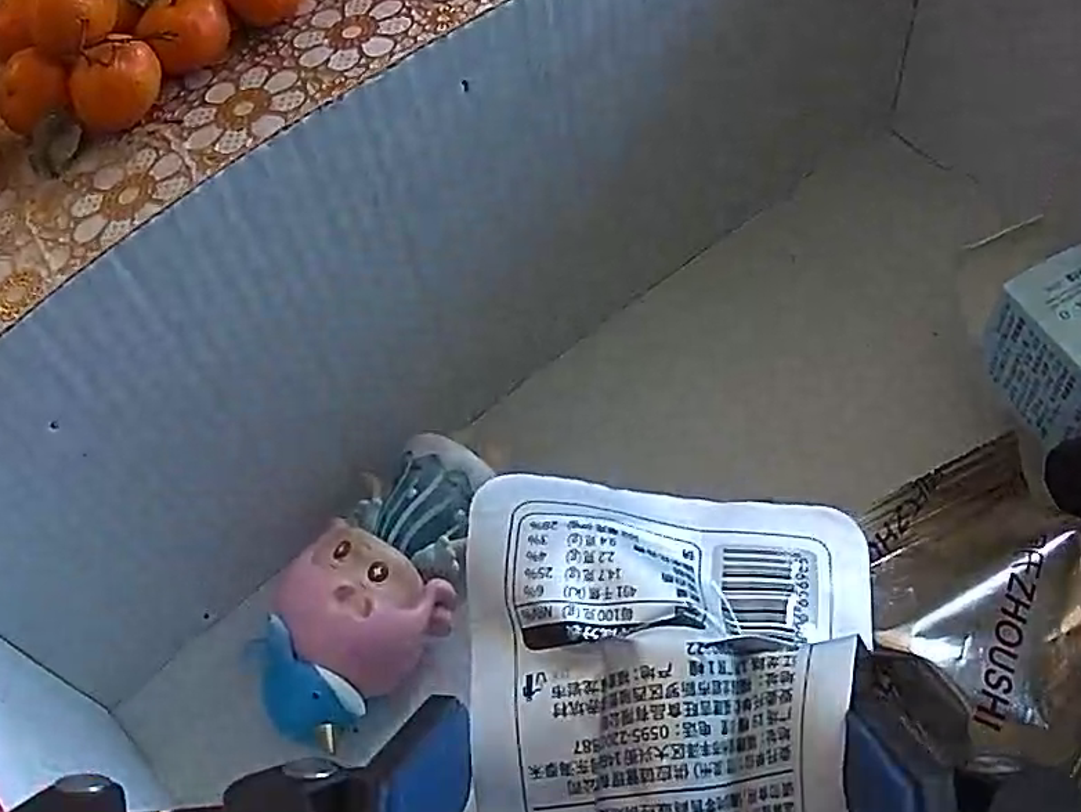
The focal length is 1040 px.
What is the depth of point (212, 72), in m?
0.33
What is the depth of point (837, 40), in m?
0.25
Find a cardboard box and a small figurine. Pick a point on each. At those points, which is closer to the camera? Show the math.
Cardboard box: at (657, 226), depth: about 25.1 cm
Small figurine: at (357, 613), depth: about 19.8 cm
Comparison: 19.8 < 25.1
Closer: small figurine
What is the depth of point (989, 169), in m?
0.28
